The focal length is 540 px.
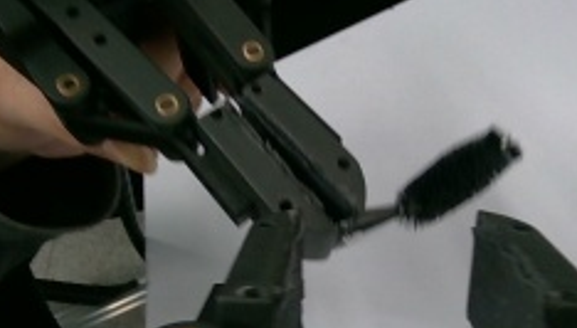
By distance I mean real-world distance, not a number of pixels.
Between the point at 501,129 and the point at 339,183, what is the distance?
0.23 m

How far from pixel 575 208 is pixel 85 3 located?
0.785ft

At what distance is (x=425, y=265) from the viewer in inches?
10.87

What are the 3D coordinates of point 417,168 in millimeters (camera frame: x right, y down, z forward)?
(82, 3, 332)

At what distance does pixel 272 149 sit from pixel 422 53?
0.32m

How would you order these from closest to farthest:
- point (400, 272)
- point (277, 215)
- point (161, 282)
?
point (277, 215), point (400, 272), point (161, 282)

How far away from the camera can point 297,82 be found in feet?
1.53

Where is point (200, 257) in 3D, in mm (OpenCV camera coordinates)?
(-57, 63, 357)

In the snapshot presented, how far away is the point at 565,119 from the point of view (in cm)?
30.9

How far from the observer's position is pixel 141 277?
4.333ft

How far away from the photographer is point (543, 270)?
73 mm

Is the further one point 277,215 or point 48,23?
point 48,23

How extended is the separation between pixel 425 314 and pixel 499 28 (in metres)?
0.25

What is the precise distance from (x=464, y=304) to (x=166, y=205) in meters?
0.25

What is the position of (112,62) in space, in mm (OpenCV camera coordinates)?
(-42, -24, 137)

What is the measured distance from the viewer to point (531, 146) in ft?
1.00

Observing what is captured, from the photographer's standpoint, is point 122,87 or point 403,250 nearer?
point 122,87

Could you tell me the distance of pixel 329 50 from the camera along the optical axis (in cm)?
48.6

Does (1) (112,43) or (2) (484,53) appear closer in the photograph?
(1) (112,43)

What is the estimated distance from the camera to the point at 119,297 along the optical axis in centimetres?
130.7

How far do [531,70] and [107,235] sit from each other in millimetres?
1349

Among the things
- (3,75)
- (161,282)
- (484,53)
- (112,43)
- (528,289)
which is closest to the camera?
(528,289)

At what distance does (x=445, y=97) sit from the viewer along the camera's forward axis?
14.63 inches
